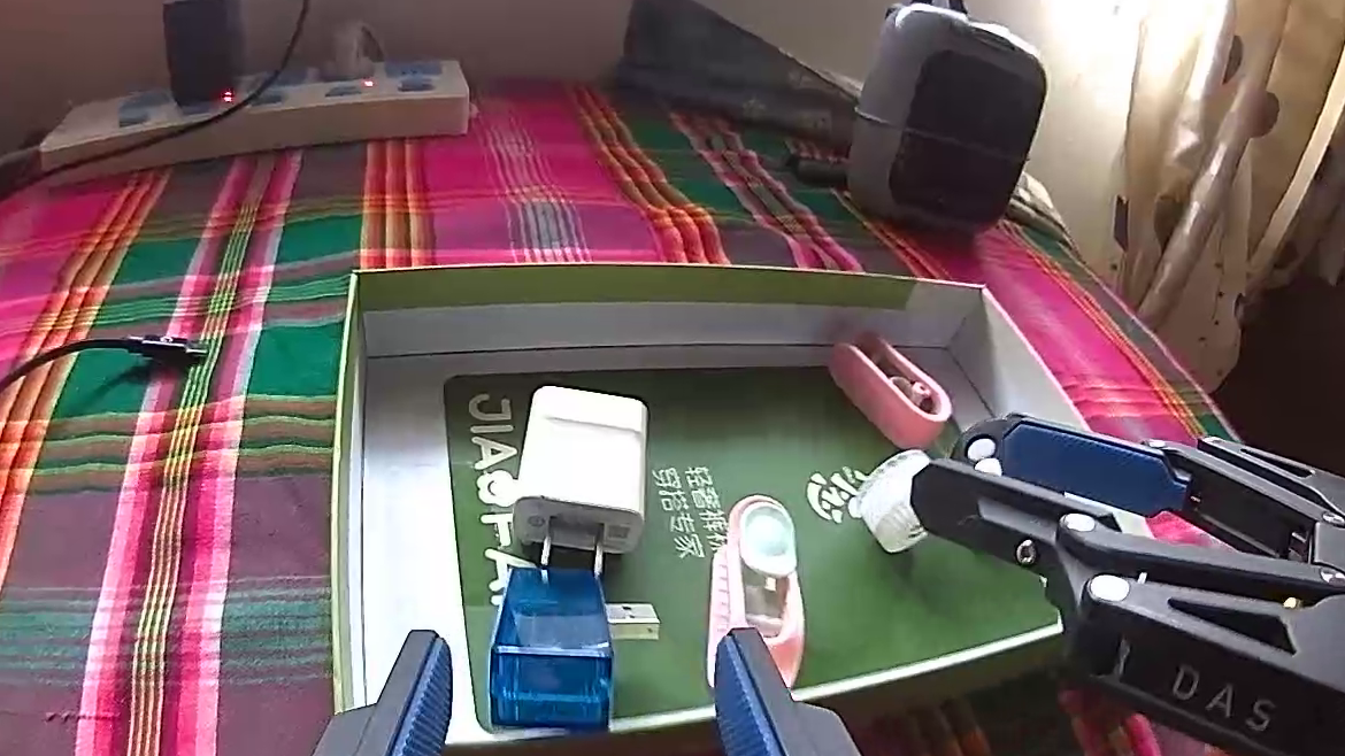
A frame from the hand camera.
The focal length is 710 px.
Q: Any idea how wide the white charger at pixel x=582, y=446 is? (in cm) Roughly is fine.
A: 3 cm.
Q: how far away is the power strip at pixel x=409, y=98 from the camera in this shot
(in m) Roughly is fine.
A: 0.34 m.
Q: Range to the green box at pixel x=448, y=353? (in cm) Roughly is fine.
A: 23 cm.
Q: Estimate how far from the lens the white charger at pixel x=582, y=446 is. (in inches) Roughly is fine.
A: 7 in.
